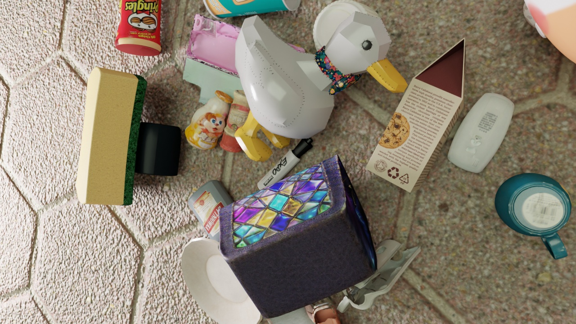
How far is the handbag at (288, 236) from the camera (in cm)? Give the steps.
Edge pixels: (231, 269), (363, 210)
Real size ≈ 21.4 cm
Size in the image = √((363 - 231)² + (269 - 210)²) = 145 px
Focal length ≈ 410 px
Depth = focal length · real size / size in the image = 410 · 21.4 / 145 = 60.5 cm
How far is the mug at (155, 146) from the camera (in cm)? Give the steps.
Edge pixels: (161, 124), (155, 175)
Real size ≈ 10.0 cm
Size in the image = √((161 - 155)² + (175 - 124)²) = 51 px
Depth = focal length · real size / size in the image = 410 · 10.0 / 51 = 80.4 cm
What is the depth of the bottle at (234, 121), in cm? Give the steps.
Edge pixels: (241, 90), (229, 152)
Real size ≈ 11.1 cm
Size in the image = √((241 - 229)² + (152 - 90)²) = 63 px
Depth = focal length · real size / size in the image = 410 · 11.1 / 63 = 72.2 cm
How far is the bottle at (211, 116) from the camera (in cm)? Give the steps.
Edge pixels: (224, 92), (195, 147)
Real size ≈ 11.3 cm
Size in the image = √((224 - 195)² + (147 - 92)²) = 62 px
Depth = focal length · real size / size in the image = 410 · 11.3 / 62 = 74.7 cm
